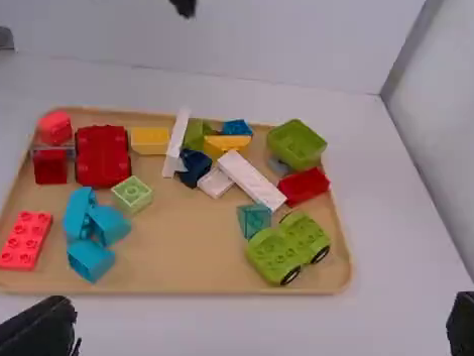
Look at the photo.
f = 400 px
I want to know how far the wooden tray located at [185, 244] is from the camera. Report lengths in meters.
0.440 meters.

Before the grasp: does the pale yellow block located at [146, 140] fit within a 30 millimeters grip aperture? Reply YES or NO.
NO

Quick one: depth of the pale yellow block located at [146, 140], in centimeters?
50.5 centimeters from the camera.

